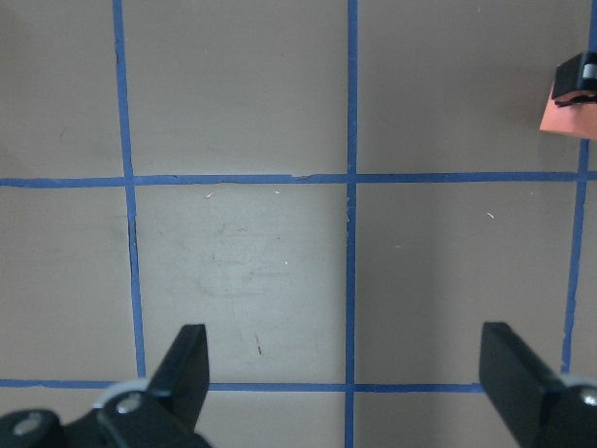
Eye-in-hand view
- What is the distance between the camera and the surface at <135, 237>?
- 20.0 inches
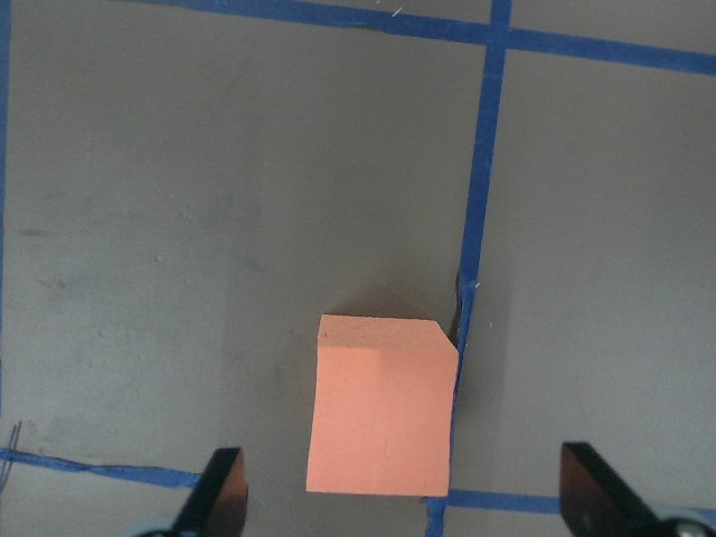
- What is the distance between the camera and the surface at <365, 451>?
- 8.3 inches
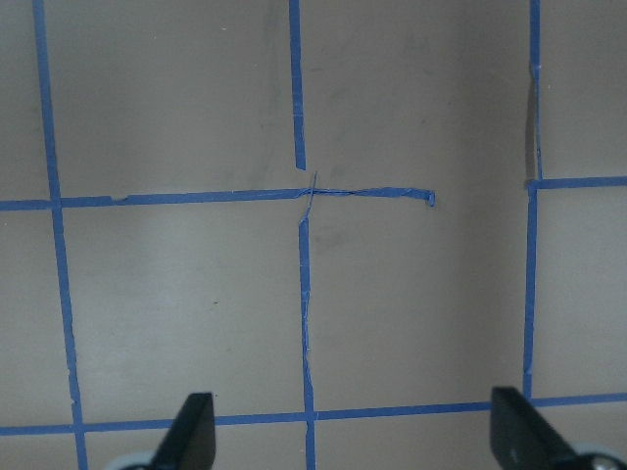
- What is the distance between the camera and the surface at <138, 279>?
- 18.2 inches
